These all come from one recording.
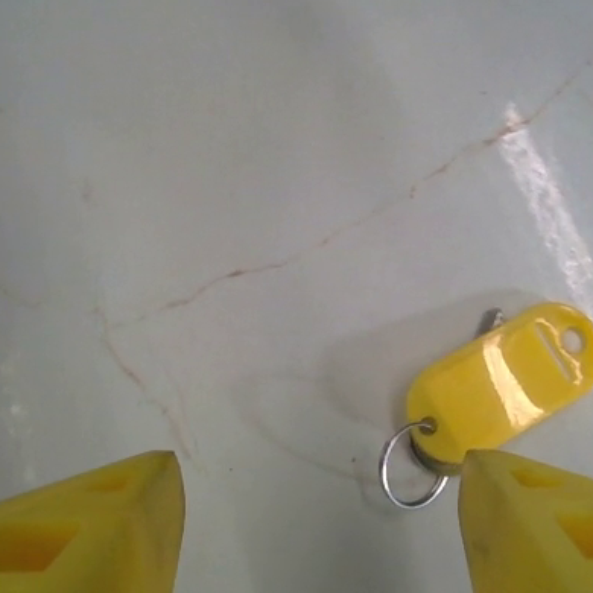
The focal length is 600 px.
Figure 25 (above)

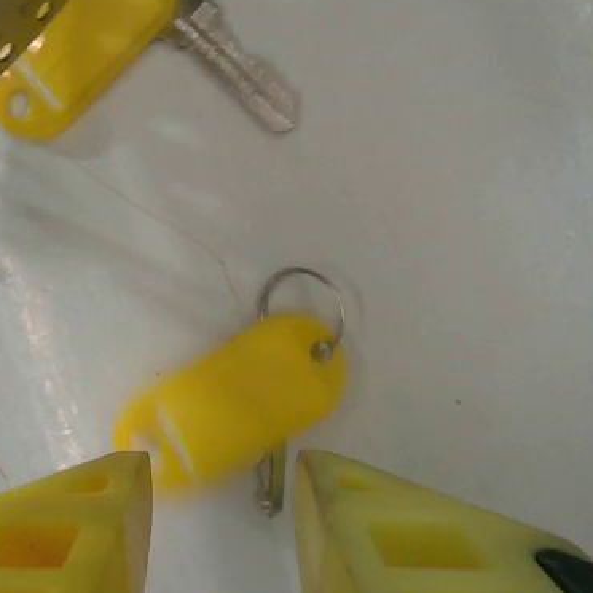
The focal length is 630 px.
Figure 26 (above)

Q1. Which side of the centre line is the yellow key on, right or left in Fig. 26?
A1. Left.

